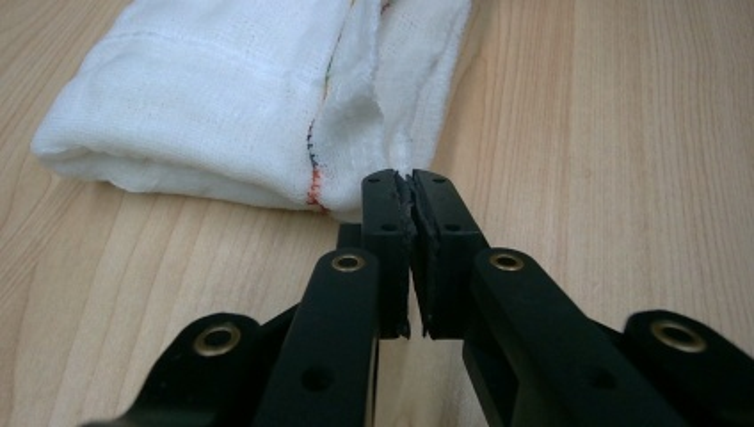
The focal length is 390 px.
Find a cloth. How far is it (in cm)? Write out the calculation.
Pixel: (244, 102)
Edge pixels: (52, 108), (443, 108)
Size in pixels = 443 - 52 = 391 px
Real size ≈ 13.3 cm
Depth = focal length · real size / size in pixels = 390 · 13.3 / 391 = 13.3 cm
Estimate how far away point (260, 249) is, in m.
0.133
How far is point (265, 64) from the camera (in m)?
0.135
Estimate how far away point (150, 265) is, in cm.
13.2
